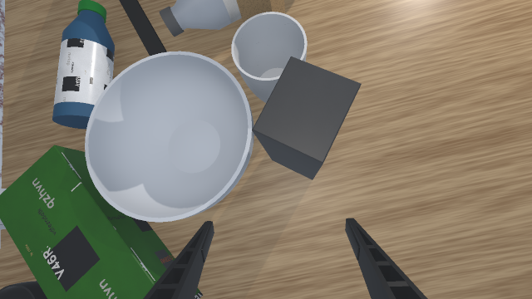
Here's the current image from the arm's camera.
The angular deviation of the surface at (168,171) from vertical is 61 degrees.
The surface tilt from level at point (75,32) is 11 degrees.
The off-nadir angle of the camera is 14 degrees.
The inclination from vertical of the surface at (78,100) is 58 degrees.
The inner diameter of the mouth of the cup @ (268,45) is 61mm.
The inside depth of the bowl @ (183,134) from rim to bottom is 65mm.
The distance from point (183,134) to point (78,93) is 116mm.
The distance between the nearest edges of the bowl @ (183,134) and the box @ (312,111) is 13mm.
